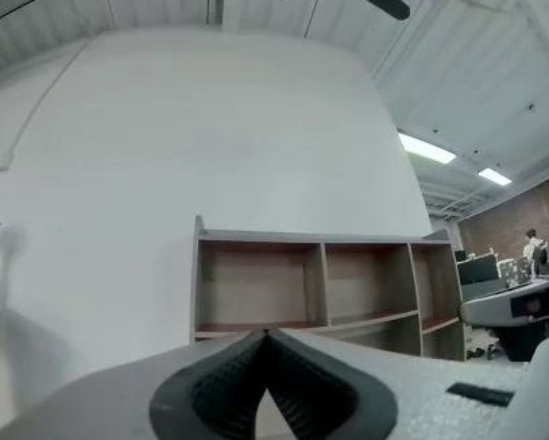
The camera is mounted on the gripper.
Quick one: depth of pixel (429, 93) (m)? 1.762 m.
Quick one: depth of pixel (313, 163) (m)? 0.799 m.
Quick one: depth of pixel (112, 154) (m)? 0.624 m.
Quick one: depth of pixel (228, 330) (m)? 0.430 m.
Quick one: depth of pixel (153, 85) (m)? 0.796 m.
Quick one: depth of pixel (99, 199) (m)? 0.555 m.
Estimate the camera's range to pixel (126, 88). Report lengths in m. 0.762 m.
